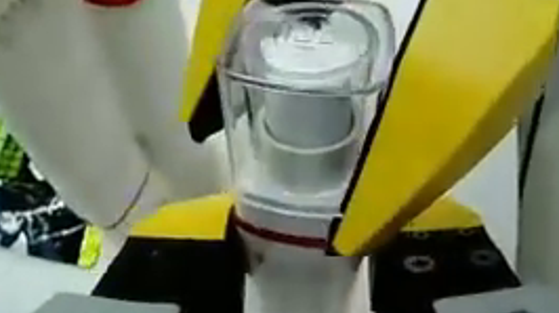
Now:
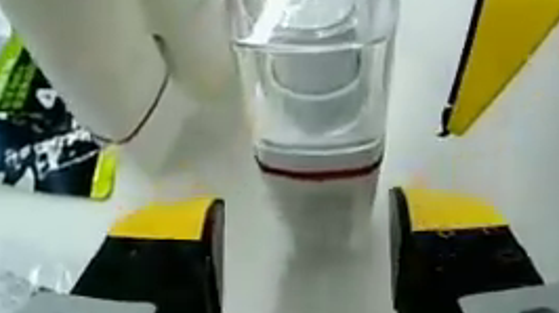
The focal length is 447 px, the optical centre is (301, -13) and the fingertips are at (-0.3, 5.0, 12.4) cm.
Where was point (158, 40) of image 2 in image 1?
[141, 144]
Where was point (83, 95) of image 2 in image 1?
[71, 192]
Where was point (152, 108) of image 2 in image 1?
[133, 201]
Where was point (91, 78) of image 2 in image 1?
[79, 182]
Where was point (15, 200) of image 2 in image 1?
[10, 261]
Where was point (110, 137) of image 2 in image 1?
[95, 223]
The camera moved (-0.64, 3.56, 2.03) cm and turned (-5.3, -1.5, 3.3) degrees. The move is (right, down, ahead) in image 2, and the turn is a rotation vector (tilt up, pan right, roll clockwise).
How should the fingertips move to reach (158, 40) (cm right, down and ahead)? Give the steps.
Same point in image 1: (141, 144)
Lens distortion: too large to triangulate
Depth ≈ 16.7 cm
Right of the camera ≈ -5.6 cm
Down from the camera ≈ 2.1 cm
Offset = (right, down, depth) − fingertips = (-5.6, 2.1, 16.7) − (-0.3, 5.0, 12.4) = (-5.3, -2.9, 4.3) cm
Is that point where the fingertips would close? no
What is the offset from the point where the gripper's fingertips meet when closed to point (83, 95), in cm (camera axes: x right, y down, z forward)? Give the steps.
Same point in image 1: (71, 192)
Lens distortion: too large to triangulate
Depth ≈ 13.1 cm
Right of the camera ≈ -7.2 cm
Down from the camera ≈ 3.5 cm
Offset = (right, down, depth) − fingertips = (-7.2, 3.5, 13.1) − (-0.3, 5.0, 12.4) = (-6.9, -1.5, 0.7) cm
Is that point where the fingertips would close? no
